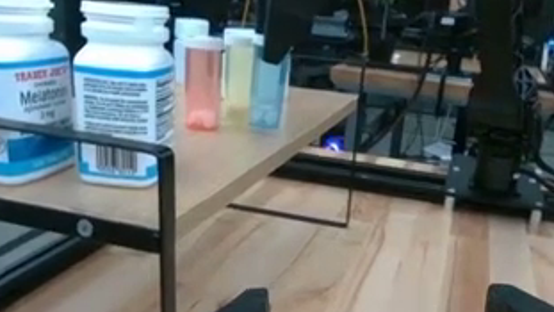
Tell me the distance between the larger white bottles at [18, 72] and point [464, 198]. Report lengths in m. Format: JSON
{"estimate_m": 0.576}

Out of point [464, 198] and the larger white bottles at [18, 72], which one is the farther away? Format: JSON
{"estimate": "point [464, 198]"}

Q: distance between point [319, 16] and point [481, 100] (m)? Format: JSON
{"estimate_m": 0.359}

Do you think point [529, 123] or point [45, 8] is closer to the camera? Format: JSON
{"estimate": "point [45, 8]"}

Judging by depth only, is point [319, 16] nearer to the viewer than point [407, 270]? Format: JSON
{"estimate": true}

